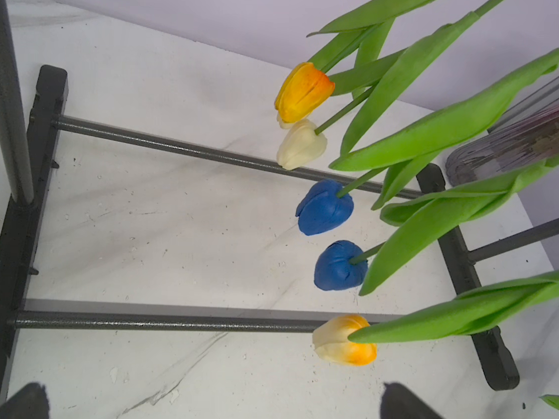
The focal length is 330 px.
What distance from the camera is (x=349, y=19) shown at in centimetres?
25.6

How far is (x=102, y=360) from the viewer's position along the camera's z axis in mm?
261

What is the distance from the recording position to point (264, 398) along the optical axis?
323mm

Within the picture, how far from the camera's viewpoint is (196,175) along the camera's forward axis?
1.274ft

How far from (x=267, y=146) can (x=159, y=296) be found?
0.246 metres

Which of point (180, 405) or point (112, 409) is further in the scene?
point (180, 405)

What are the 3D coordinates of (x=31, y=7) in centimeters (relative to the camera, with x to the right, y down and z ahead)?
(-30.3, -23.3, 36.3)

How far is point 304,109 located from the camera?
0.251 m

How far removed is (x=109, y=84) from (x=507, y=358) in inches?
23.55

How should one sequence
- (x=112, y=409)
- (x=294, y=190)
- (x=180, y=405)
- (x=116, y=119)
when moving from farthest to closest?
(x=294, y=190) → (x=116, y=119) → (x=180, y=405) → (x=112, y=409)

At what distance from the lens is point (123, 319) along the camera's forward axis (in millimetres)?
269

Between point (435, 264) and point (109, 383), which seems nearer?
point (109, 383)

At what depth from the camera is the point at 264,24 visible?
517 millimetres

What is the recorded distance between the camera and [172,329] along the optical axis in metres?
0.291

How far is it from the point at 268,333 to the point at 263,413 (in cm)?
6.9

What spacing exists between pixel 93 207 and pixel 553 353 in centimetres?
68.9

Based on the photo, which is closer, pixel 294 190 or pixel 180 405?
pixel 180 405

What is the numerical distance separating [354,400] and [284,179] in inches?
9.95

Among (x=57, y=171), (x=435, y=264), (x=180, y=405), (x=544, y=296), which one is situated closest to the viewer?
(x=544, y=296)

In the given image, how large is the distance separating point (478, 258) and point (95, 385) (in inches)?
20.17

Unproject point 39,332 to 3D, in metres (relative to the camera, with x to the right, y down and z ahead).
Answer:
(-0.197, 0.095, 0.243)

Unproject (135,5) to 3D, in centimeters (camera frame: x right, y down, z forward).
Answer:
(-20.3, -26.7, 44.2)

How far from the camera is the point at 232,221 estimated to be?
38.8 cm
